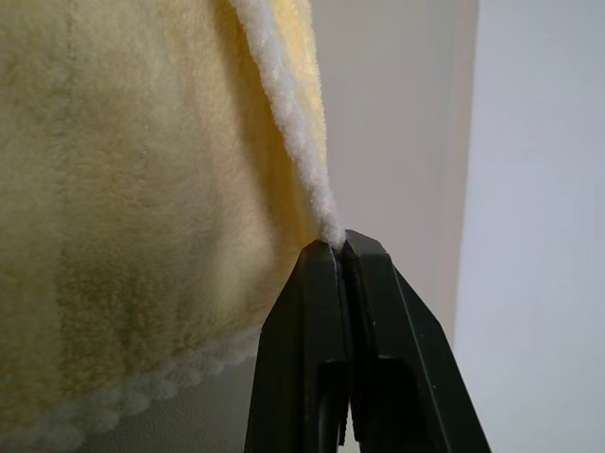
point (201, 107) depth estimate (cm):
8
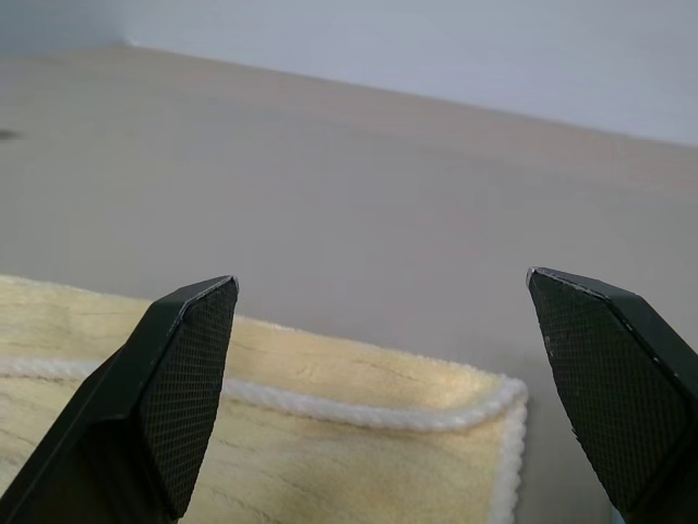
point (279, 395) depth estimate (cm):
17
